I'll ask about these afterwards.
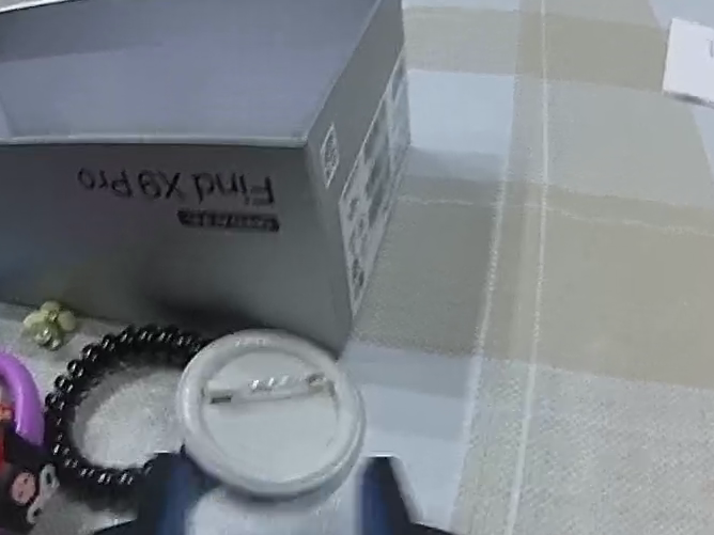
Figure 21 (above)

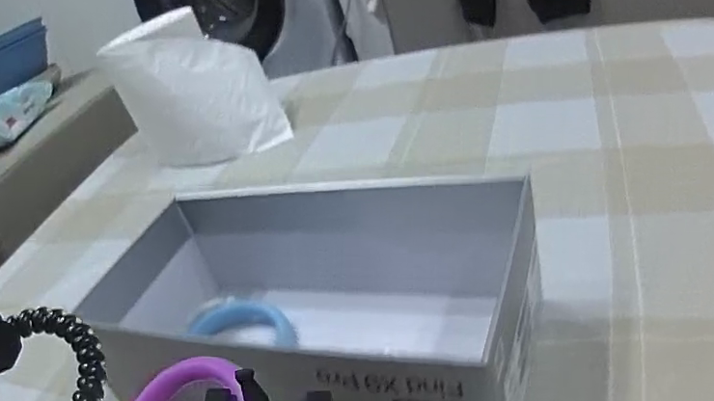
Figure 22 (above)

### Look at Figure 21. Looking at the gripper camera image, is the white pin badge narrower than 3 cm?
no

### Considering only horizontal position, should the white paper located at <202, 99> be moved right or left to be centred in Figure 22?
right

